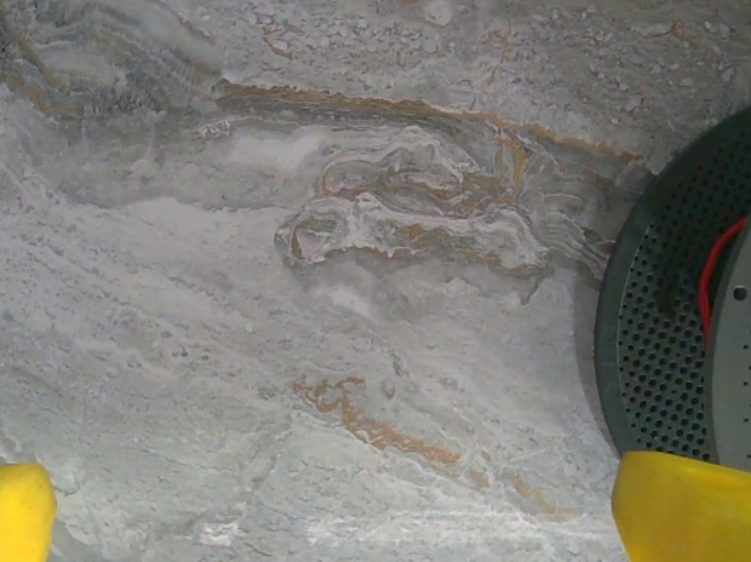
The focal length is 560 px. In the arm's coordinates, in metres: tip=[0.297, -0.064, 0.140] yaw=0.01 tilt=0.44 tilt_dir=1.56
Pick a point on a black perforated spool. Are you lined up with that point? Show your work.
Black perforated spool: at (648, 323)
Going straight down, the gripper lands at: (326, 364)
Gap right in the image ≈ 0.125 m
Gap up in the image ≈ 0.015 m
Image right, in the arm's axes = (cos(yaw), sin(yaw)) = (cos(0.01), sin(0.01)) = (1.000, 0.010)
Image up, in the arm's axes = (-sin(yaw), cos(yaw)) = (-0.010, 1.000)
Move = gap right × image right + gap up × image up = 0.125 × (1.000, 0.010) + 0.015 × (-0.010, 1.000) = (0.125, 0.016) m
New position = tip + move = (0.297, -0.064) + (0.125, 0.016) = (0.422, -0.048) m
Length of the move = √(0.125² + 0.016²) = 0.126 m
Lined up (within 0.02 m)? 0.126 ≥ 0.02, so no
